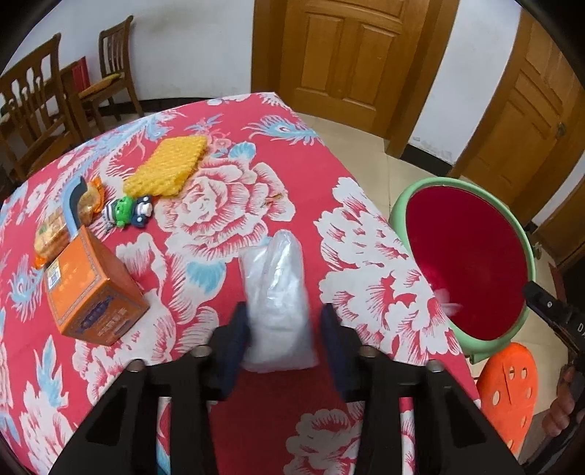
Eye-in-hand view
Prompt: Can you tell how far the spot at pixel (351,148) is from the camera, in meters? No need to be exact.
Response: The camera is 1.18 m from the spot at pixel (351,148).

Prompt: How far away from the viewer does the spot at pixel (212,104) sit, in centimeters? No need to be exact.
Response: 27 cm.

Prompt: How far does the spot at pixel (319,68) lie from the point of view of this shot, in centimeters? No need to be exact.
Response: Close to 105 cm.

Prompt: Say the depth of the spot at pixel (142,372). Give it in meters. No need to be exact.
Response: It's roughly 0.06 m from the lens.

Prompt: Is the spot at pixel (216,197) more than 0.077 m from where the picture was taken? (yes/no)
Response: Yes

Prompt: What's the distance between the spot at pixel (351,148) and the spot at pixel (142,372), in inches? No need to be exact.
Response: It comes to 53 in.

